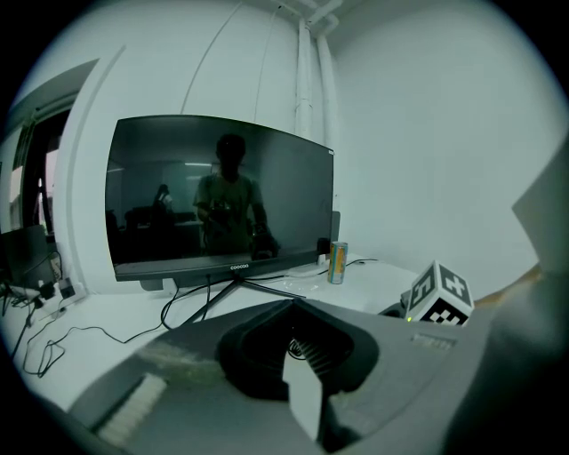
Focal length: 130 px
I want to know how far the spot at column 325, row 158 is from the camera. Measure in m. Roughly is fine.
0.39 meters
how far away is the spot at column 235, row 217 from the camera in this shot
Measure in m. Roughly is fine.
0.29 meters
What's the range from the camera to the spot at column 367, row 126 (m)? Roughly is fine.
0.62 meters
Give me the direct distance from the spot at column 367, row 126 to the spot at column 309, row 152. Measure in m. Roughly is fine.
0.63 meters
Say the depth of the spot at column 356, row 183. Measure in m. Roughly is fine.
0.75 meters
